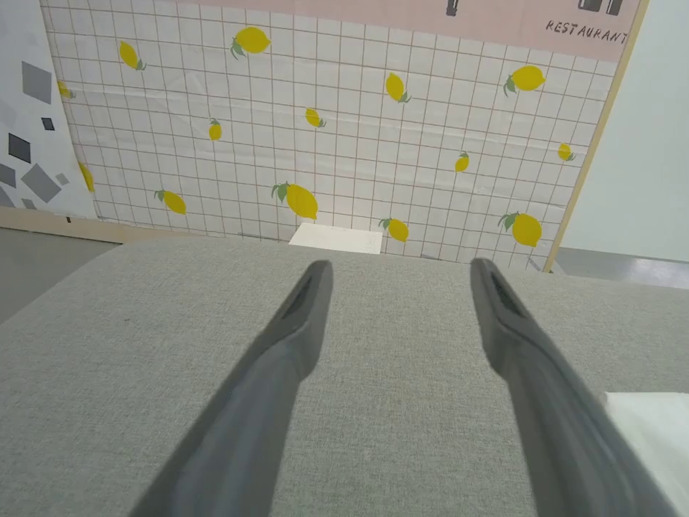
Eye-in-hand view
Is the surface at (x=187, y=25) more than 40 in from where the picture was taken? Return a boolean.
false

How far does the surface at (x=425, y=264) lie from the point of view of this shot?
roughly 0.412 m

